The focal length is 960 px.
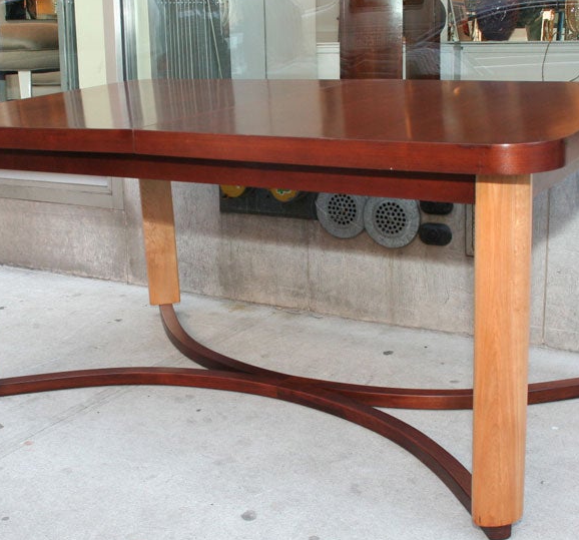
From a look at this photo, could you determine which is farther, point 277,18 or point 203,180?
point 277,18

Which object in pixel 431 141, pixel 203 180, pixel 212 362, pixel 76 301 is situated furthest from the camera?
pixel 76 301

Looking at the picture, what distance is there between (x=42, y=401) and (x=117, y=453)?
0.38m

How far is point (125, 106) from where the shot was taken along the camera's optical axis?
2.11 m

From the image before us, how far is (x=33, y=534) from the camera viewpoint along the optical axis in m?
1.70

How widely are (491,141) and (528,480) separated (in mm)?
787

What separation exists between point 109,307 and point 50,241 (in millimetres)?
573

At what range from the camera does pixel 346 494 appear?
1807 millimetres

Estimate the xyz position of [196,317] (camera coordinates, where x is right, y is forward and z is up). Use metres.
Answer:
(-0.28, 2.92, -0.14)

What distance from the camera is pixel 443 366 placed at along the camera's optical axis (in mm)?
2447

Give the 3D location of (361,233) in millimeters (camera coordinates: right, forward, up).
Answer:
(208, 2778, 105)

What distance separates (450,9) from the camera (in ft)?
8.29

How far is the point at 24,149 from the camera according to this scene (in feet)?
6.46

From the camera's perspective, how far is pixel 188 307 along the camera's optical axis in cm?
302

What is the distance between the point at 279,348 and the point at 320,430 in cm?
56

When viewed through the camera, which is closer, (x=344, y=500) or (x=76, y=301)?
(x=344, y=500)

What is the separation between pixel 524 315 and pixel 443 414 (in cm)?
68

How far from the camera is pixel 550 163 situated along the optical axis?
1.33 m

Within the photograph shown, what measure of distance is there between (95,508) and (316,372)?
0.81 meters

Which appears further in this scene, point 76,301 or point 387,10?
point 76,301

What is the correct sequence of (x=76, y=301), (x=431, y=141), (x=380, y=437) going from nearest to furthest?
(x=431, y=141) → (x=380, y=437) → (x=76, y=301)

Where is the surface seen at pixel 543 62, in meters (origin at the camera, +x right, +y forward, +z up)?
(0.65, 2.45, 0.53)

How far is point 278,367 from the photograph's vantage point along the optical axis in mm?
2488
